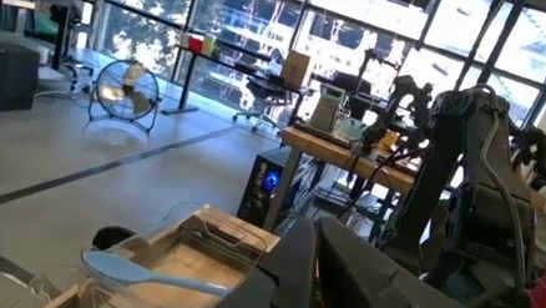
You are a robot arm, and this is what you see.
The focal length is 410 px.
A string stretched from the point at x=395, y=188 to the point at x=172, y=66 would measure 3.73 m.
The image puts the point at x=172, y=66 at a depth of 4.89 m.
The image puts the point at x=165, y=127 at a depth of 4.08 m.
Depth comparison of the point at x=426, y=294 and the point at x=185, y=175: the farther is the point at x=185, y=175.
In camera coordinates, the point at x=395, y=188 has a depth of 1.83 m.
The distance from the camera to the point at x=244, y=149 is 4.29 m.
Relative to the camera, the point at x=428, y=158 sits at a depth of 0.61 m.
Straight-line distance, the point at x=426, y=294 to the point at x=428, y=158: 0.59 m.
